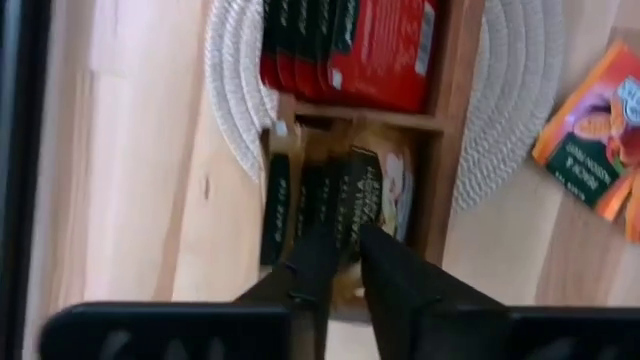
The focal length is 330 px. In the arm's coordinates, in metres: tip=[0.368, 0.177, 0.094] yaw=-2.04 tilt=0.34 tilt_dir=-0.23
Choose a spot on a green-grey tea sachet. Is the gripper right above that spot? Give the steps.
Green-grey tea sachet: pixel (362, 190)
Going straight down, the gripper lands at: (352, 239)
Offset right in the image ~ 0.004 m
Offset up in the image ~ 0.017 m
Image right, in the arm's axes = (cos(yaw), sin(yaw)) = (cos(-2.04), sin(-2.04)) = (-0.452, -0.892)
Image up, in the arm's axes = (-sin(yaw), cos(yaw)) = (0.892, -0.452)
Move = offset right * image right + offset up * image up = 0.004 * (-0.452, -0.892) + 0.017 * (0.892, -0.452) = (0.013, -0.011) m
New position = tip + move = (0.368, 0.177) + (0.013, -0.011) = (0.381, 0.166) m
Distance to move = sqrt(0.013**2 + (-0.011)**2) = 0.017 m
Lined up (within 0.02 m)? 0.017 < 0.02, so yes
